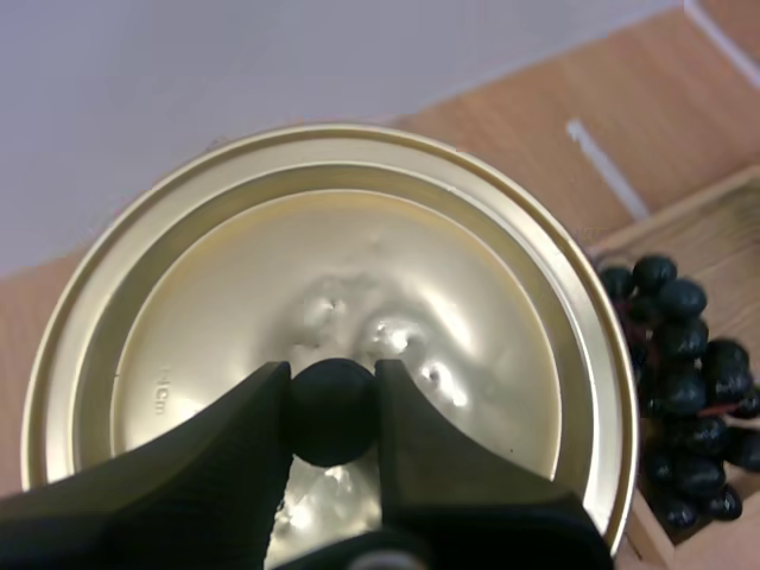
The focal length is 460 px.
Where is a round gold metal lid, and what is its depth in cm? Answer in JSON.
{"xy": [302, 246], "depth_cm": 15.4}
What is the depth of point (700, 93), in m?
0.356
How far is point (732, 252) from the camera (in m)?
0.300
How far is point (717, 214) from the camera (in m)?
0.309
